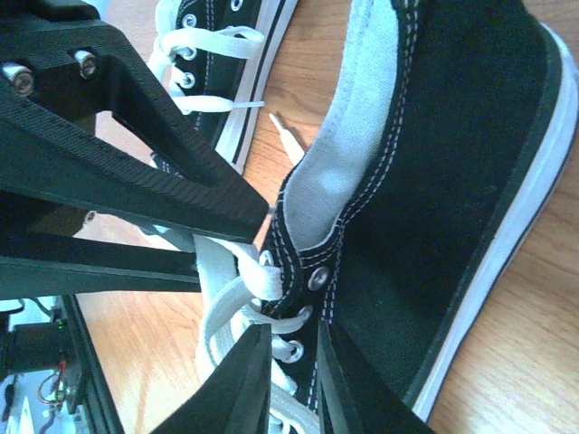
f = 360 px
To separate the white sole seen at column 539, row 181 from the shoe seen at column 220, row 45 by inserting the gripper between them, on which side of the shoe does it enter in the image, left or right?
right
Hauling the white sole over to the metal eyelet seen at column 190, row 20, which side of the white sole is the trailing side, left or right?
right
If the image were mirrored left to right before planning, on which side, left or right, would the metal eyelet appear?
right
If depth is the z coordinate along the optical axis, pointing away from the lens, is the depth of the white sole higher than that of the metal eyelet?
no
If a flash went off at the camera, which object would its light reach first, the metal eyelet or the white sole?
the white sole
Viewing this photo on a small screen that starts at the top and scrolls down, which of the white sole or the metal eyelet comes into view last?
the white sole
